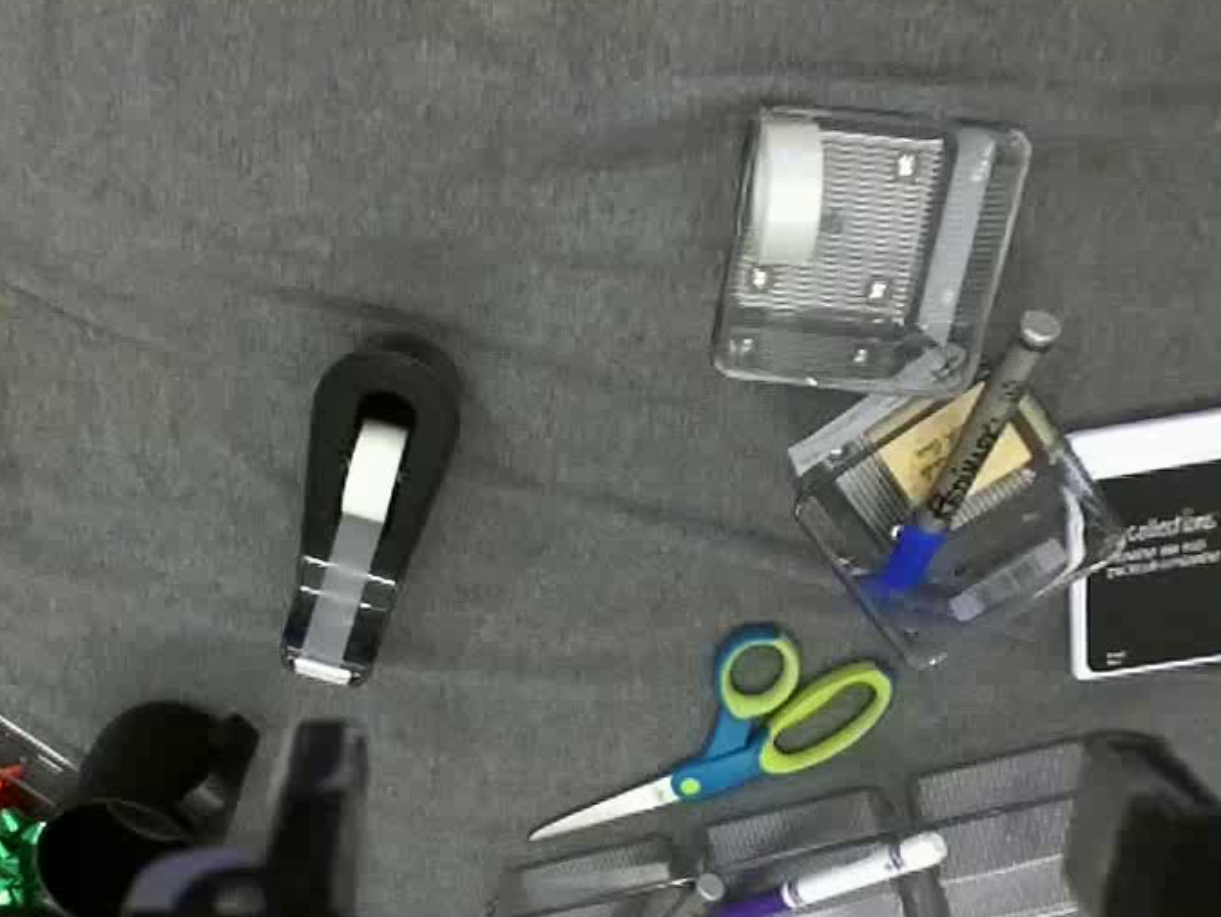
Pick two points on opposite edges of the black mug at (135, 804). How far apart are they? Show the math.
Actual size ~ 6.5 cm
Endpoints: (82, 773), (199, 843)
Apparent size = sqrt((199 - 82)**2 + (843 - 773)**2) = 136 px
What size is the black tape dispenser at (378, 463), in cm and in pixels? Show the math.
Actual size ~ 16.2 cm
Endpoints: (350, 684), (395, 337)
Apparent size = sqrt((395 - 350)**2 + (684 - 337)**2) = 350 px
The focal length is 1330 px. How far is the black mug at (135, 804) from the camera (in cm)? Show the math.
Distance from the camera = focal length * actual size / apparent size = 1330 * 6.5 / 136 = 63.6 cm
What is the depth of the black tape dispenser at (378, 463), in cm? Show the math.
Distance from the camera = focal length * actual size / apparent size = 1330 * 16.2 / 350 = 61.6 cm
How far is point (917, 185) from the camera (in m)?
0.560
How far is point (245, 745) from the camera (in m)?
0.706
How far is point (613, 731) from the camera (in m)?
0.696
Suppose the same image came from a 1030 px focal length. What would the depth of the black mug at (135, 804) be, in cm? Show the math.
Distance from the camera = focal length * actual size / apparent size = 1030 * 6.5 / 136 = 49.2 cm
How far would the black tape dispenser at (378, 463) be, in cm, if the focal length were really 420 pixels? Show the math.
Distance from the camera = focal length * actual size / apparent size = 420 * 16.2 / 350 = 19.4 cm
